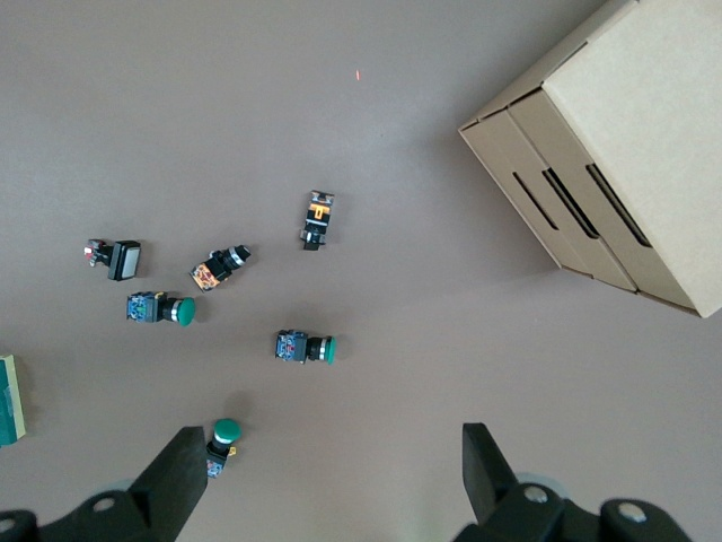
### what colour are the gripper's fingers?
black or dark grey

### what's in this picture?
a top-down view of several small switch or button parts scattered on a plain grey surface, with a cardboard box at the upper right and dark gripper fingers at the bottom.

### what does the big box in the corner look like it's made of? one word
cardboard

### Checking: how far is the green push button at 222,443 from my camera right now in inches? Return JSON.
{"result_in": 23.8}

### Could you tell me how far apart the green push button at 222,443 and the spot at 219,139 really are in inches? Return JSON.
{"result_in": 16.2}

